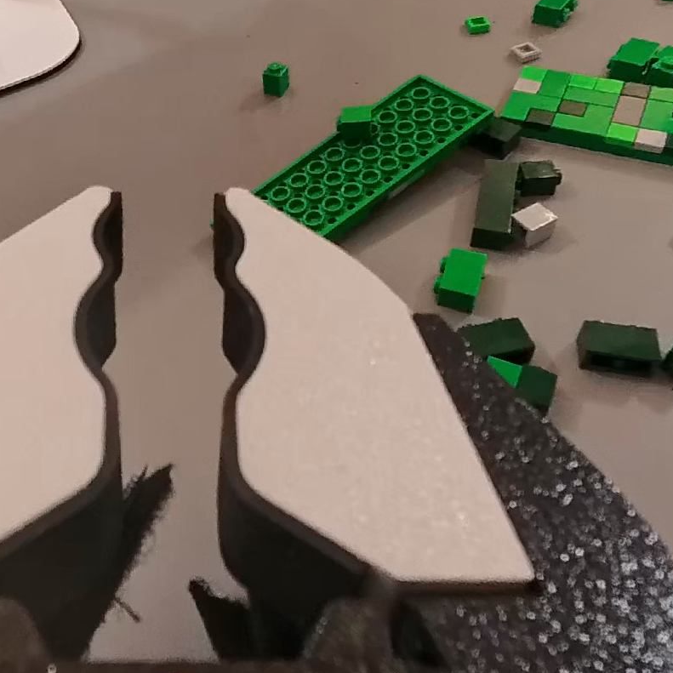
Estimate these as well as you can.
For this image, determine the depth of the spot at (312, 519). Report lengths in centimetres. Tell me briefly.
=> Depth: 7.2 cm.
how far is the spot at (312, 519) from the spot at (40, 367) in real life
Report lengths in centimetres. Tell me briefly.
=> roughly 3.7 cm
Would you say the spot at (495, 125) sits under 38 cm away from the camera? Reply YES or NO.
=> YES
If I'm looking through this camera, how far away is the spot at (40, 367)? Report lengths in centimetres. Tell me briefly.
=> Close to 8.0 cm.
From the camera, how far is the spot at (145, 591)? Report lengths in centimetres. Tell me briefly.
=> 16.1 cm or so.
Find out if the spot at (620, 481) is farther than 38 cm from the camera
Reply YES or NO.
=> NO
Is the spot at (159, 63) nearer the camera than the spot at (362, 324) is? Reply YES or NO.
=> NO
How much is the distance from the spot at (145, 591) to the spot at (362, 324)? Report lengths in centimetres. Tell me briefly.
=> It comes to 9.9 cm.
